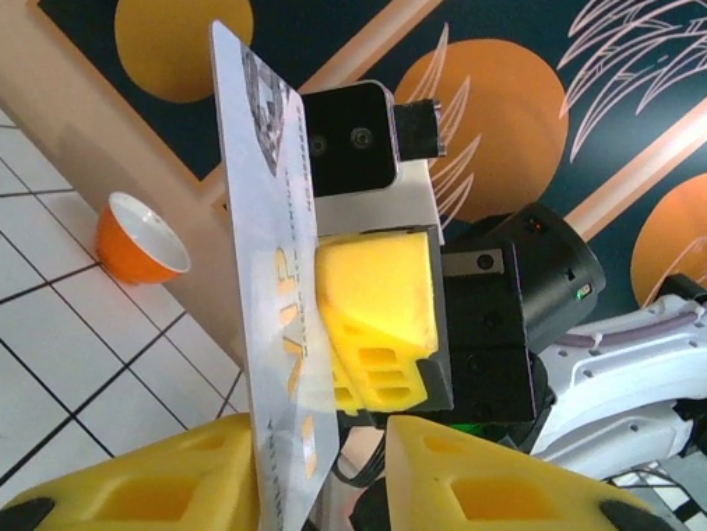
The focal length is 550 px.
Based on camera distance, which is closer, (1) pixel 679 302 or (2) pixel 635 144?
(1) pixel 679 302

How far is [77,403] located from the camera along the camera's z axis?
1.294 feet

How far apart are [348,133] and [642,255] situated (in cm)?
64.3

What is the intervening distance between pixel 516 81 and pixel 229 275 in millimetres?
439

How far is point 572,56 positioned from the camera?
688 mm

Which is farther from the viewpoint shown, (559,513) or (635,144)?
(635,144)

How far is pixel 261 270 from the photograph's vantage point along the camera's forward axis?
0.09 m

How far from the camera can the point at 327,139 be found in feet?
0.69

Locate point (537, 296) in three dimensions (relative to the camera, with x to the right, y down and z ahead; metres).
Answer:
(0.085, 0.014, 0.265)

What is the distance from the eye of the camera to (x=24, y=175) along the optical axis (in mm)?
560

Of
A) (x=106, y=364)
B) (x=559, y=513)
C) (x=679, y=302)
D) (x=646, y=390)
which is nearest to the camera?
(x=559, y=513)

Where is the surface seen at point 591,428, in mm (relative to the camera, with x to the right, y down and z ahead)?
(176, 121, 427)

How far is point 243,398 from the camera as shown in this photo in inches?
24.92

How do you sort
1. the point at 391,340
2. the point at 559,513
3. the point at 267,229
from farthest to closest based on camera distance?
the point at 391,340, the point at 267,229, the point at 559,513

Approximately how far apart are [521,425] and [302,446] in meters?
0.11

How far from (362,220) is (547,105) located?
1.838 feet

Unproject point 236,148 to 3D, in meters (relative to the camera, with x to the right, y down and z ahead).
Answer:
(-0.018, -0.018, 0.085)

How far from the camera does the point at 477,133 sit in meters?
0.70

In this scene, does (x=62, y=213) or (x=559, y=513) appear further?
(x=62, y=213)

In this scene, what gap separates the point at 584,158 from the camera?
2.327 feet

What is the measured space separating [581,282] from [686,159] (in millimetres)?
563

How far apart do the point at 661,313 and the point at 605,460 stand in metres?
0.12

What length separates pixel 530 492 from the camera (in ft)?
0.24
